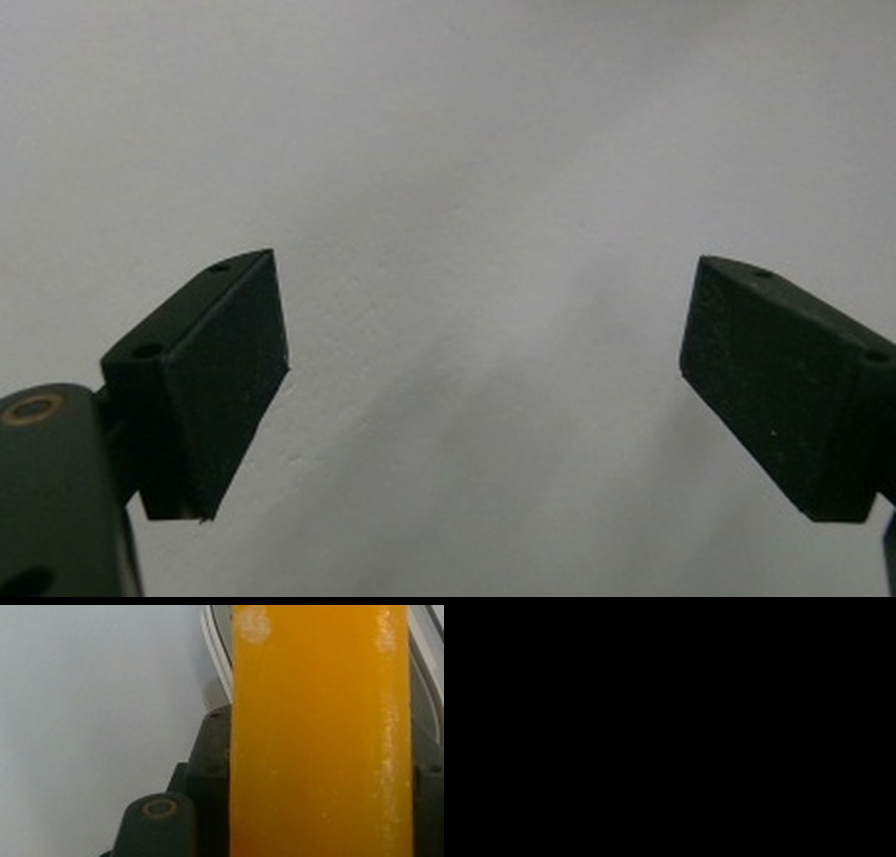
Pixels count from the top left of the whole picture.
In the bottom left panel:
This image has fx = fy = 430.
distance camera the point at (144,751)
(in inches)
9
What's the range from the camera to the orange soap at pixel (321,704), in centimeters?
7
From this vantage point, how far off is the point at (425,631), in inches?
6
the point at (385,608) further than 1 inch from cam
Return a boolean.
True
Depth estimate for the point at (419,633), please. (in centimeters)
15
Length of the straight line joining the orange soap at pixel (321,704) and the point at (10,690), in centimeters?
20
